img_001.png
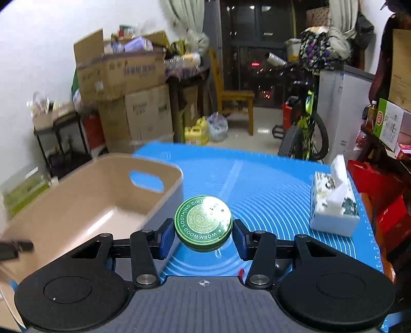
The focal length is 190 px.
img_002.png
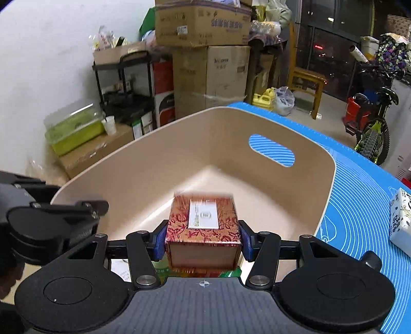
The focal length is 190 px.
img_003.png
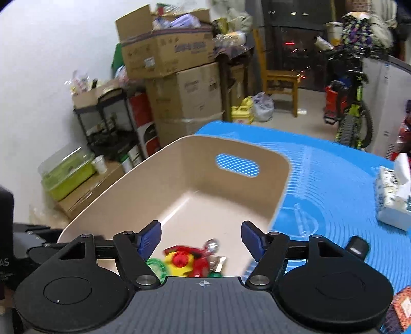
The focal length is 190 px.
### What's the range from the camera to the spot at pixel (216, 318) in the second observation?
4.1 centimetres

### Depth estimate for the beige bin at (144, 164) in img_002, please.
23.5 centimetres

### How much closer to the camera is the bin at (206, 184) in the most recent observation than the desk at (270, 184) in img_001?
5.7 centimetres

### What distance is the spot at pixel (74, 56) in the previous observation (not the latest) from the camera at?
73.5 centimetres

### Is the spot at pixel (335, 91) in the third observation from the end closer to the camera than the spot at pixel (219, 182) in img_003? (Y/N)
N

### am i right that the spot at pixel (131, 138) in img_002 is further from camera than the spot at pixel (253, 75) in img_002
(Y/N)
N

